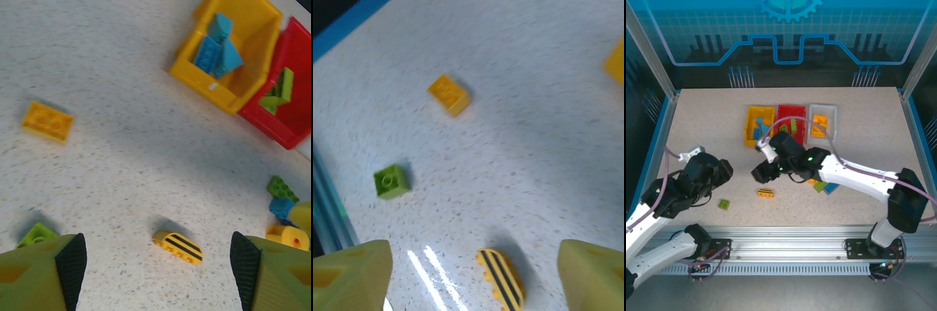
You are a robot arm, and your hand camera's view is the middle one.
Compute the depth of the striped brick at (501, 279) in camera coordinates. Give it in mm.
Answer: 217 millimeters
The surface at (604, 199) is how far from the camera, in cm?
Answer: 24.2 centimeters
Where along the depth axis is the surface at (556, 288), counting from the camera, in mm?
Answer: 229 millimeters
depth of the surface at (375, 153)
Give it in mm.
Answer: 340 millimeters
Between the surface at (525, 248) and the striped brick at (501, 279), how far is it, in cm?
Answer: 4.5 centimeters
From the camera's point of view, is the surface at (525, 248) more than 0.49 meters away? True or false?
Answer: false
